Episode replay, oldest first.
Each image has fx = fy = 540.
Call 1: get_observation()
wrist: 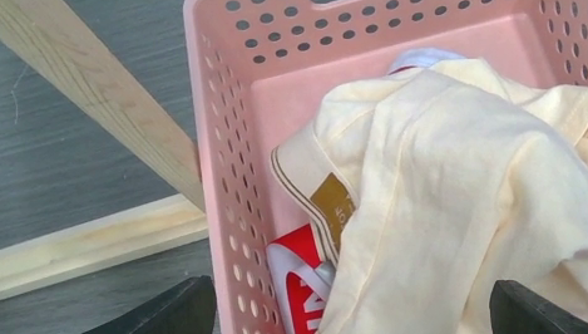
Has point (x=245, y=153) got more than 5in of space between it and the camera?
yes
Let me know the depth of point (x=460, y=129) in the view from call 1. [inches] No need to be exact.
about 8in
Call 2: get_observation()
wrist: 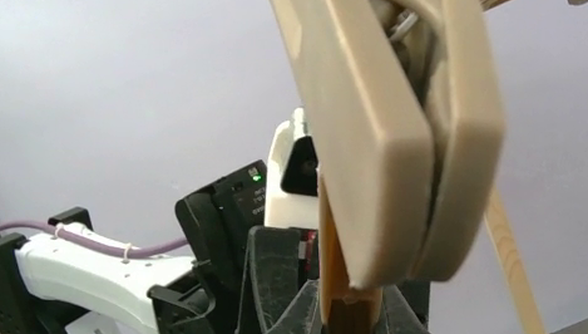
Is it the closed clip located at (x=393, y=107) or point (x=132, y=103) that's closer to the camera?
the closed clip located at (x=393, y=107)
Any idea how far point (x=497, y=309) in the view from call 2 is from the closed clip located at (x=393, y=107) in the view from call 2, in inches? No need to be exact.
about 33in
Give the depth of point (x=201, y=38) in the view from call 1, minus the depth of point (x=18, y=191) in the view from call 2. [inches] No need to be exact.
-21in
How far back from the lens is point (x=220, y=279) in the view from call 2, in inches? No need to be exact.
about 14in
